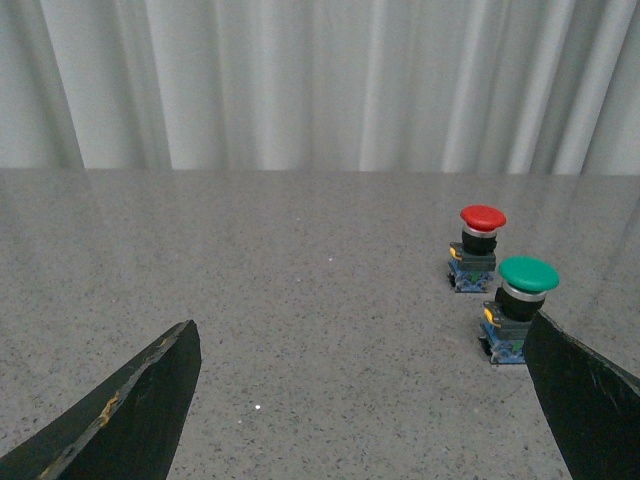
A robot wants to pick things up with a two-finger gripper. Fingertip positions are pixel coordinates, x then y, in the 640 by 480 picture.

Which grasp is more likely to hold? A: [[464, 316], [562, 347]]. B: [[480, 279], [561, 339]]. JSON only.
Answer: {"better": "B", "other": "slips"}

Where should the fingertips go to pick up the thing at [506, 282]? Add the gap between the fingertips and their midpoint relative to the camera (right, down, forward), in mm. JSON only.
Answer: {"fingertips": [[476, 292], [566, 319]], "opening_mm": 60, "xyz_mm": [142, 42, 283]}

